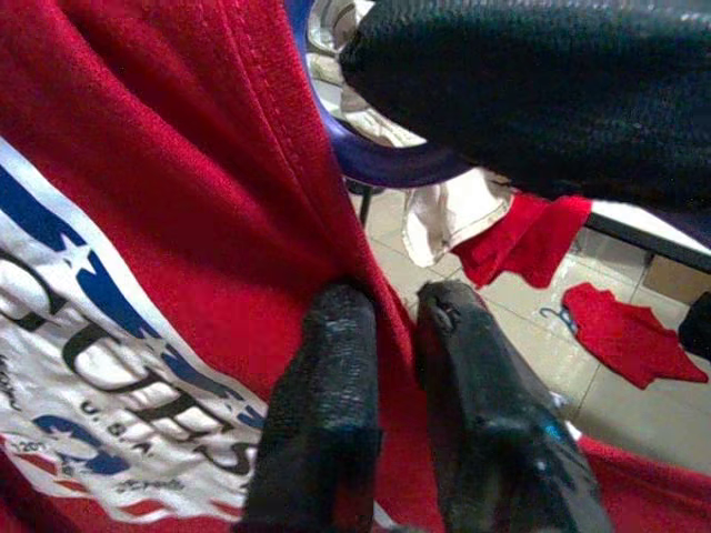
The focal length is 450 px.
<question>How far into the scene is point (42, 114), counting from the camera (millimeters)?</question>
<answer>88 millimeters</answer>
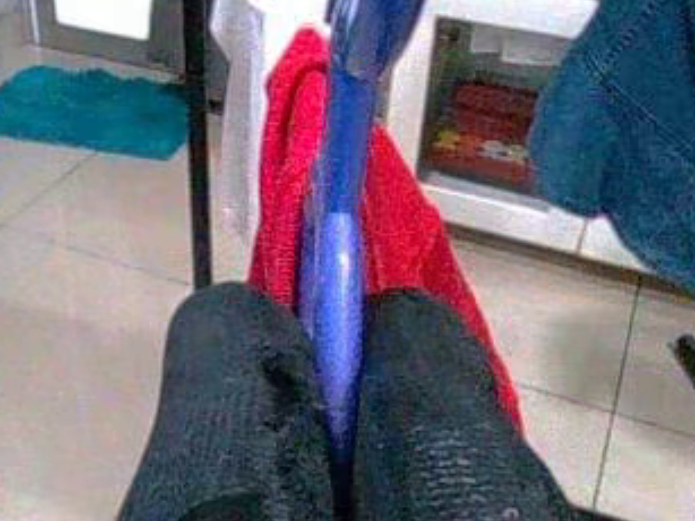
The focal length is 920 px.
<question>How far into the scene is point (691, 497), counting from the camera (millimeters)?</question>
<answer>1125 millimeters</answer>
